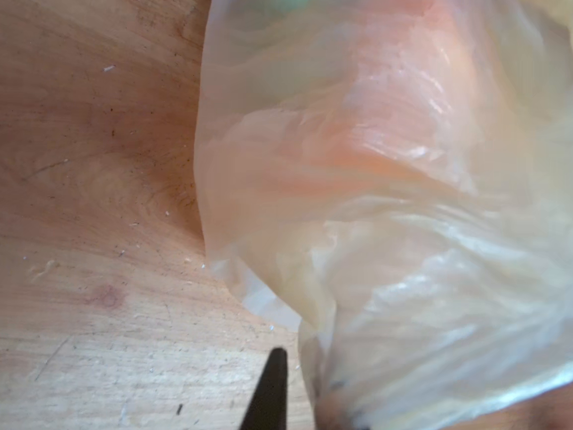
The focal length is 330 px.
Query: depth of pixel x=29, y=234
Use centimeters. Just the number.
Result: 16.2
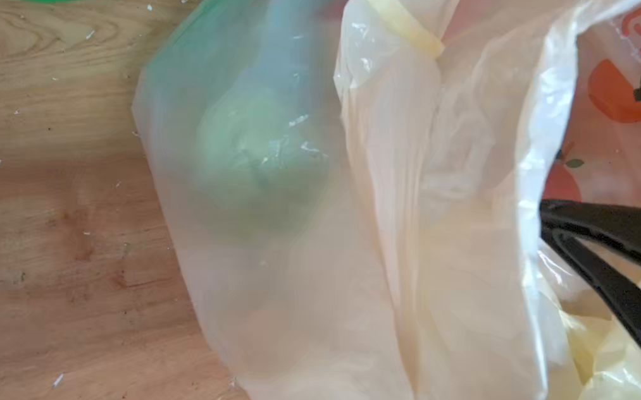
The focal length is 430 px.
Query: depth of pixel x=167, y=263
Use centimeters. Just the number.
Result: 22.4
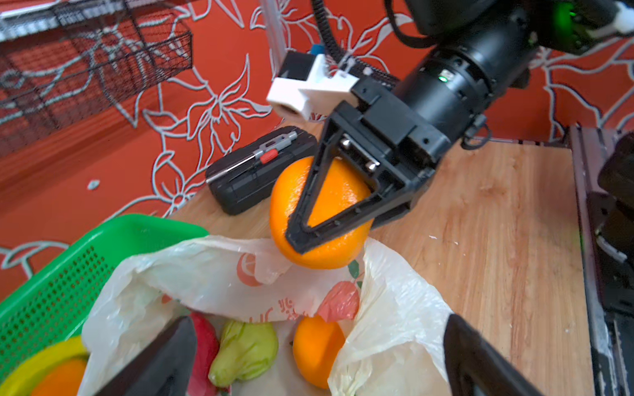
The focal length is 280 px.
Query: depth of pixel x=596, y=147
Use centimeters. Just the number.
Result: 52.1
